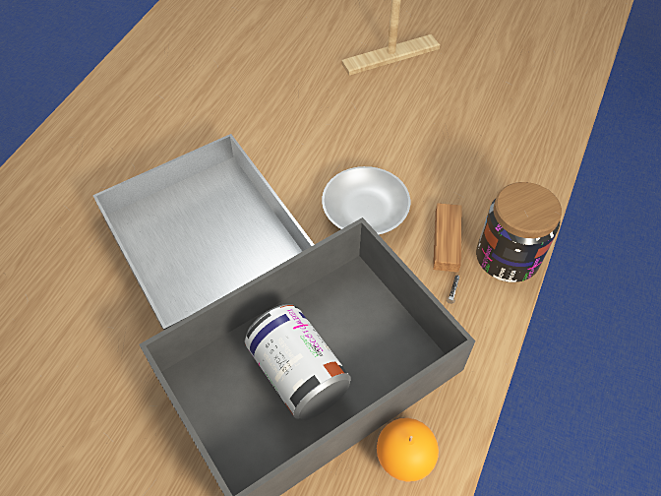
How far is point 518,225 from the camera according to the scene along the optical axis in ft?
2.445

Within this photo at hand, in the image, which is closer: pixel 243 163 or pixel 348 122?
pixel 243 163

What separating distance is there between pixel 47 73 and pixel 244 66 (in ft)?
4.310

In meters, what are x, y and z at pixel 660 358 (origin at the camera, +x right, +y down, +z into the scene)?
(0.747, 0.251, 1.528)

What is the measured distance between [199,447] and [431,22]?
81.4cm

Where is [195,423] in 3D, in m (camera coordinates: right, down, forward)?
(-0.151, 0.196, 0.721)

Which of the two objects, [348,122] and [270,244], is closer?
[270,244]

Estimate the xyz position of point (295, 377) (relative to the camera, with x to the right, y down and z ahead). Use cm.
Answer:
(-3.7, 13.5, 67.9)

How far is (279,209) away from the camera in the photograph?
85.5cm

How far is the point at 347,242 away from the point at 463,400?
22.7 cm

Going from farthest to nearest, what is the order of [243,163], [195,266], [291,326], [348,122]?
[348,122], [243,163], [195,266], [291,326]

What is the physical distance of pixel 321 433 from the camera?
28.20 inches

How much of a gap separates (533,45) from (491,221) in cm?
45.5

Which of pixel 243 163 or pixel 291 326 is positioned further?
pixel 243 163

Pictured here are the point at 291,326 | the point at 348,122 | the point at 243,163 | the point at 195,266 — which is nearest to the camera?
the point at 291,326

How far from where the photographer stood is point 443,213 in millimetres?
866

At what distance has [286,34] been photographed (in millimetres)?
1105

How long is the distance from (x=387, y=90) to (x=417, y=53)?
0.094 m

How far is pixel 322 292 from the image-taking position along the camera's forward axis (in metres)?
0.817

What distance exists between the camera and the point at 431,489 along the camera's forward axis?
2.256 feet

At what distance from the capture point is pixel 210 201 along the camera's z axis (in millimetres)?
899

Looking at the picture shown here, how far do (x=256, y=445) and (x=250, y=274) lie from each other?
221mm

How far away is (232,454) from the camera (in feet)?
2.304
